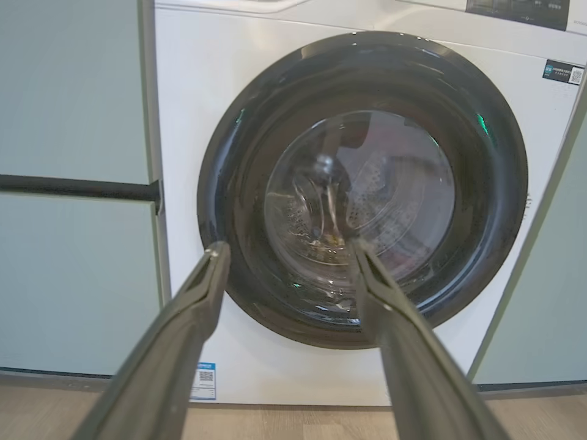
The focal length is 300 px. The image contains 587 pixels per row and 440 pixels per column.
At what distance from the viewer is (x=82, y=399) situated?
0.65 meters

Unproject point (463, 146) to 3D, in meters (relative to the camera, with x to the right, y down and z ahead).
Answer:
(0.245, -0.106, 0.426)

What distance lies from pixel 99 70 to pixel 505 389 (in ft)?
3.31

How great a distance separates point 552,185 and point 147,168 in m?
0.65

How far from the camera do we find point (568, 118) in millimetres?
441

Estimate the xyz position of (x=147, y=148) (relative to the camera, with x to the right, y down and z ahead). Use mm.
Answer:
(-208, -102, 422)

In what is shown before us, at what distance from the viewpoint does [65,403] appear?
2.067 feet

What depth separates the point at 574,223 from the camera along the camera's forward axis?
523mm

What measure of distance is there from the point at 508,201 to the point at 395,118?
0.21 meters

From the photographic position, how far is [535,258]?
1.786ft

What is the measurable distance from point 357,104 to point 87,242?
0.47m

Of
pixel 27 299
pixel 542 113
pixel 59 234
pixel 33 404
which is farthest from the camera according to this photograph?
pixel 33 404

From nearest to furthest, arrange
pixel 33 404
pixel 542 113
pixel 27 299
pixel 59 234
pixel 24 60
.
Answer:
pixel 24 60
pixel 542 113
pixel 59 234
pixel 27 299
pixel 33 404

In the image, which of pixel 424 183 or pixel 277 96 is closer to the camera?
pixel 277 96

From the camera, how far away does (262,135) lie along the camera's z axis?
40.2 cm

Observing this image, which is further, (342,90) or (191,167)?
(191,167)

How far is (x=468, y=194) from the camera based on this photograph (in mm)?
452

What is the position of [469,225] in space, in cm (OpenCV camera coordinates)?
(27.8, 0.9, 46.8)

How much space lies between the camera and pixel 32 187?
17.31 inches

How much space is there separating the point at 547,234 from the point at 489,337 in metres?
0.24

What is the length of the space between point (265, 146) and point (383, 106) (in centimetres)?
17.3

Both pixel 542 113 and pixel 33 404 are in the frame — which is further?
pixel 33 404

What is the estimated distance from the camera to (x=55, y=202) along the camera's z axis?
450 millimetres
